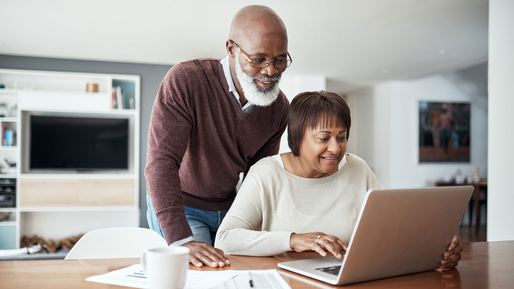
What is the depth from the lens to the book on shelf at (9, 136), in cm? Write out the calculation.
Edges: (3, 126), (3, 145)
Physical span across the view ≈ 25.4 cm
Span in the image = 145 − 126 = 19 px
Focal length ≈ 380 px
Depth = focal length × physical span / span in the image = 380 × 25.4 / 19 = 508.0 cm
